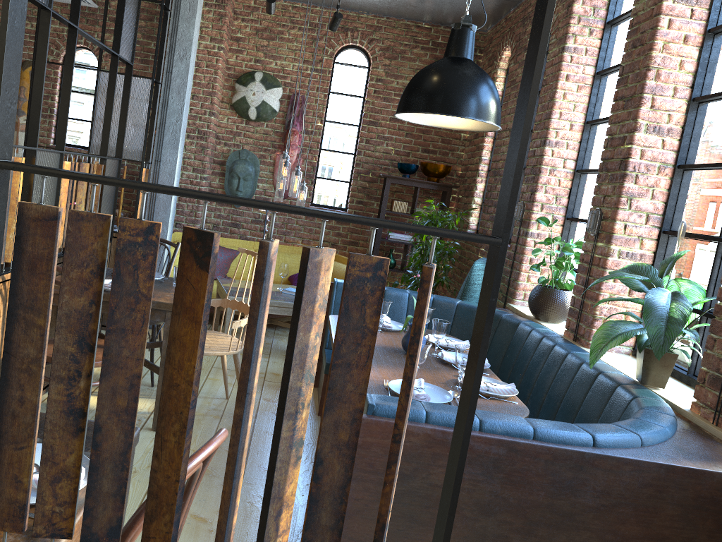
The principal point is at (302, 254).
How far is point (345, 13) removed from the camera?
6572 mm

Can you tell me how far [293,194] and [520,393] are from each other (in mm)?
2465

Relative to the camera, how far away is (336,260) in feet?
21.8

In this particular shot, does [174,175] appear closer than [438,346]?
No

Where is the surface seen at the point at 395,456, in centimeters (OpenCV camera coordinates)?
(14, 29, 90)

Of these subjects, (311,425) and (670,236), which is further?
(311,425)

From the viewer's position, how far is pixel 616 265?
3285 millimetres

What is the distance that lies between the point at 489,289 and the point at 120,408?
0.56 m

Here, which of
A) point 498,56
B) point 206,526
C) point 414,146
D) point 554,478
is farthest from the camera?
point 414,146

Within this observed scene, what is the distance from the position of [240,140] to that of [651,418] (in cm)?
522

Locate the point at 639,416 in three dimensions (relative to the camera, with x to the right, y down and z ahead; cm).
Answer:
(122, 58, 225)

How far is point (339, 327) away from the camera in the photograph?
0.90 m

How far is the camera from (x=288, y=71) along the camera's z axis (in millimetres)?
6638

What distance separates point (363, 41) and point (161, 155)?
8.80 feet

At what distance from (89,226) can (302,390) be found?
39 cm

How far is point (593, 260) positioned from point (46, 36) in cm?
306

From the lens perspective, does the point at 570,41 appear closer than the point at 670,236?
No

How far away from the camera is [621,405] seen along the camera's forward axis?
2.58 m

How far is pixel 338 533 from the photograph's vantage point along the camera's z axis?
94 centimetres

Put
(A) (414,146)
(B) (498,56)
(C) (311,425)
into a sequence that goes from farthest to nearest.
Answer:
1. (A) (414,146)
2. (B) (498,56)
3. (C) (311,425)

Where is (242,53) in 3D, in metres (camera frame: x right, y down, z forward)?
(-0.64, -2.14, 6.62)

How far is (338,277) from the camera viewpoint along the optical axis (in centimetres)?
629

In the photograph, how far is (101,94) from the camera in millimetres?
4963
